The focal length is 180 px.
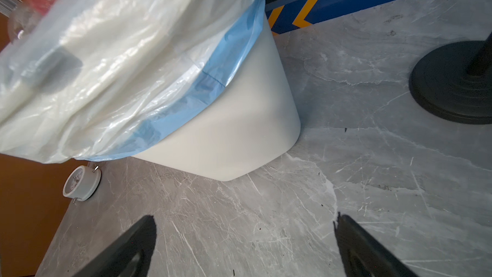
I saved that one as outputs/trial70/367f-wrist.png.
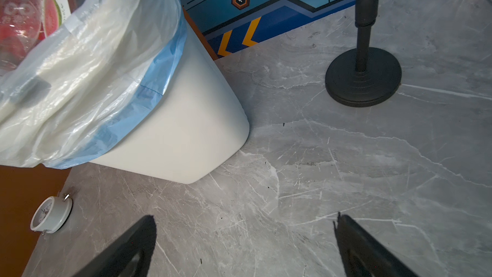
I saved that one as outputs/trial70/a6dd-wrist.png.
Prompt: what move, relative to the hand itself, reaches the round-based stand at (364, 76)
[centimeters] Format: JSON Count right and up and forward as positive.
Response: {"right_cm": 20.3, "up_cm": 0.9, "forward_cm": 24.1}

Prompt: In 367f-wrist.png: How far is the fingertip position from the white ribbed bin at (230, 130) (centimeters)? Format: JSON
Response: {"value_cm": 11.1}

